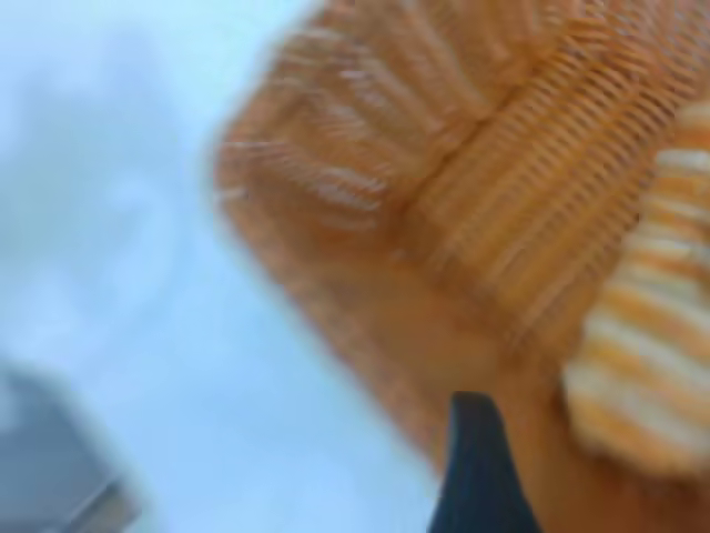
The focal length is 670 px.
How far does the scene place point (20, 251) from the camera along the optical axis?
0.408m

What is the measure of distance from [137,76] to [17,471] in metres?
0.236

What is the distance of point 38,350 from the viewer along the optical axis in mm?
386

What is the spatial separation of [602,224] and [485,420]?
0.195 m

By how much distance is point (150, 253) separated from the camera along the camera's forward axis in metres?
0.371

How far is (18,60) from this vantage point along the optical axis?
1.475 feet

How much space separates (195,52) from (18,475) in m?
0.257

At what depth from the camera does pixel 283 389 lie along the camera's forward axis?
0.322 meters

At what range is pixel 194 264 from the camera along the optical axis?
35.9cm

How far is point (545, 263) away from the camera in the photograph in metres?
0.287

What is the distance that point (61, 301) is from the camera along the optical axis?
388 mm

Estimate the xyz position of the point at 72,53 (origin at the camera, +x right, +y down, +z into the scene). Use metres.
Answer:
(-0.175, -0.139, 0.432)

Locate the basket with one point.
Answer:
(465, 211)

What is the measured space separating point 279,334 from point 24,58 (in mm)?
275

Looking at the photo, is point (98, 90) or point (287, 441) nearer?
point (287, 441)

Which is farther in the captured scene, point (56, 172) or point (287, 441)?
point (56, 172)

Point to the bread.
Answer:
(649,354)

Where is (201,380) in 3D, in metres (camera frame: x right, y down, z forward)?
(-0.074, 0.055, 0.341)
